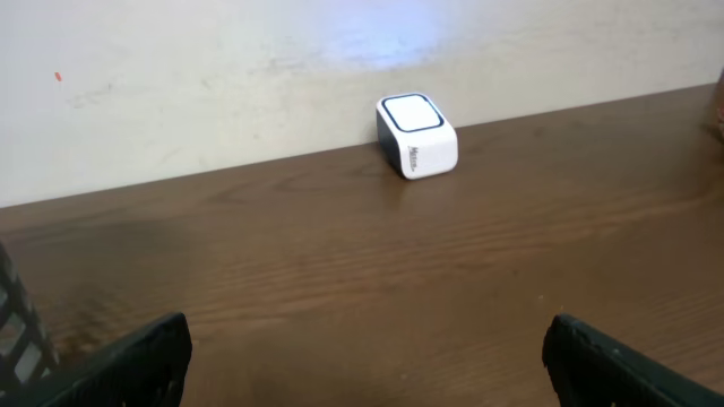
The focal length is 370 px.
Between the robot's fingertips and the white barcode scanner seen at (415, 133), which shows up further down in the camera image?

the robot's fingertips

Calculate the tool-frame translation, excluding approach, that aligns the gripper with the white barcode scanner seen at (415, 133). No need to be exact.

right by 7 cm, down by 6 cm

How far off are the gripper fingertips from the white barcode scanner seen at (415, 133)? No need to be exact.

roughly 43 cm

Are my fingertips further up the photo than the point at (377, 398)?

yes

